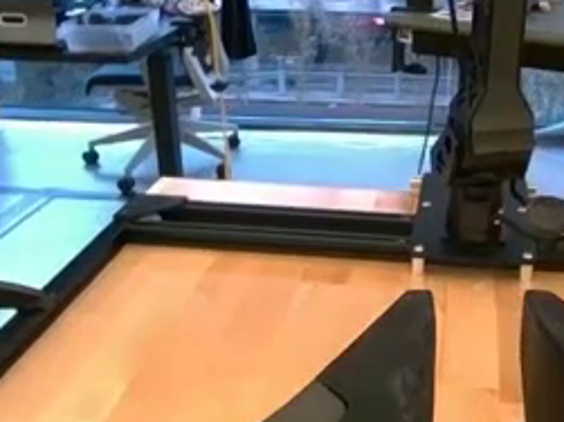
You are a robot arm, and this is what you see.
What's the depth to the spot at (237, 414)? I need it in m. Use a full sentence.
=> From the viewpoint of this photo, the spot at (237, 414) is 0.55 m away.
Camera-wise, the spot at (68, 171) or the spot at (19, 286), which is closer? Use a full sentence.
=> Between the spot at (68, 171) and the spot at (19, 286), the lens is nearest to the spot at (19, 286).
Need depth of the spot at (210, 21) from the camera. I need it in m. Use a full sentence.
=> Along the camera's viewing axis, the spot at (210, 21) is 2.53 m out.
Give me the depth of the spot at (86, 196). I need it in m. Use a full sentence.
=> Seen from the camera, the spot at (86, 196) lies at a depth of 2.95 m.
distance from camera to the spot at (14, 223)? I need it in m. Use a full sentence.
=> The camera is separated from the spot at (14, 223) by 2.79 m.
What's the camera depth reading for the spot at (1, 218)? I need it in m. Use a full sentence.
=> Along the camera's viewing axis, the spot at (1, 218) is 2.82 m out.
